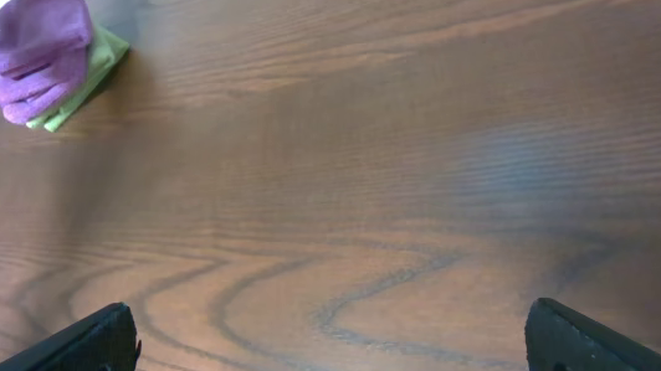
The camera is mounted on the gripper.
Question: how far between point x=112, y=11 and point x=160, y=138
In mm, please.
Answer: 375

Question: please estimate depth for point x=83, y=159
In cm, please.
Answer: 51.0

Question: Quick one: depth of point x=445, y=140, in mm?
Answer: 300

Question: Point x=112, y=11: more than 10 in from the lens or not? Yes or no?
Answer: yes

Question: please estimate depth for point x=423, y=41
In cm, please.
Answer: 34.9

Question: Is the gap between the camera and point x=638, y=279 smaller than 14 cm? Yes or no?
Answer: no

